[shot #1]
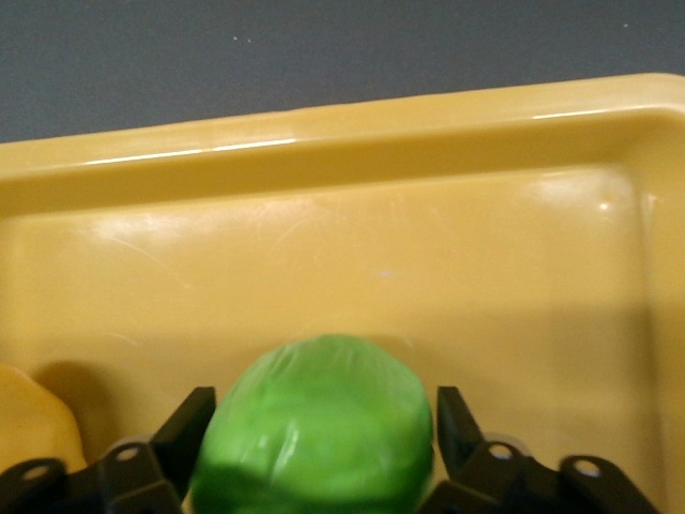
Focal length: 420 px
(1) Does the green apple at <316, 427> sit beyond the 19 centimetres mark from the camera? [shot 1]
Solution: nope
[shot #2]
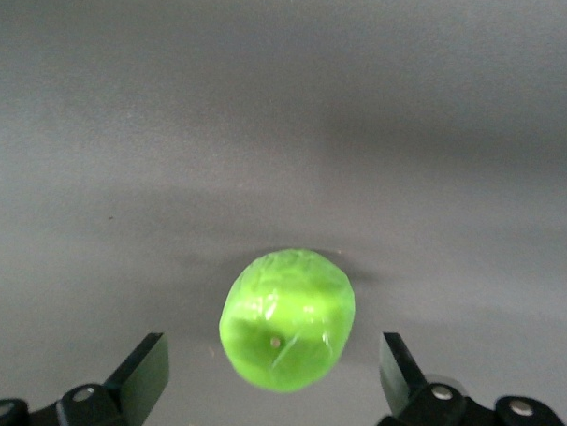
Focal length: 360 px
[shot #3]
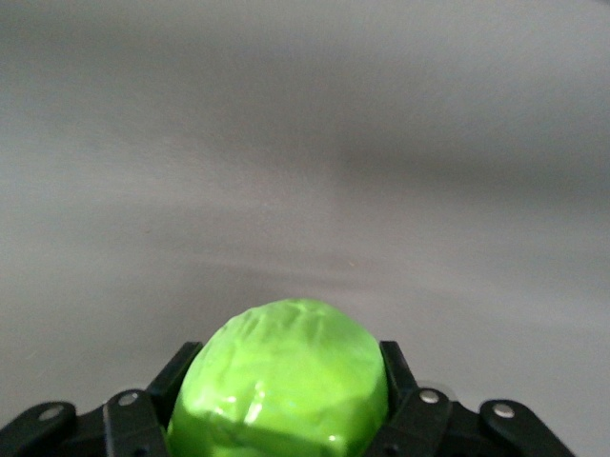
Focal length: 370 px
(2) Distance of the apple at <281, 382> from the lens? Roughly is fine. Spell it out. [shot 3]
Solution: twelve centimetres
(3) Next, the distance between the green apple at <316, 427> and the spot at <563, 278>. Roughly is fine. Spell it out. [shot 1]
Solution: twelve centimetres
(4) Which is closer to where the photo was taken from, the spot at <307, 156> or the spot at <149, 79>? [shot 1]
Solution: the spot at <307, 156>
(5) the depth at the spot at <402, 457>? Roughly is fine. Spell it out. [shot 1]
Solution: eleven centimetres
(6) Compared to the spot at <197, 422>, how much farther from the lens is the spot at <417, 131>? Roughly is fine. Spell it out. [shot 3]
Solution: fifteen centimetres
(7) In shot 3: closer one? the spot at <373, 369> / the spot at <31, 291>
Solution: the spot at <373, 369>
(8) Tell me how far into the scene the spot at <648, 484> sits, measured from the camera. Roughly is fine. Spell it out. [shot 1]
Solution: sixteen centimetres
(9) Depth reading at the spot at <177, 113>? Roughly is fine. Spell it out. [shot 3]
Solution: twenty-eight centimetres
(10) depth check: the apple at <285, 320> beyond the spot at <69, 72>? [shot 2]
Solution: nope
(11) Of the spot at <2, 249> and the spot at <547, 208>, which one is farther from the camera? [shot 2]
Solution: the spot at <2, 249>
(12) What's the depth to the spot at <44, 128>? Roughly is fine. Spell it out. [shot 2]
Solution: twenty-four centimetres
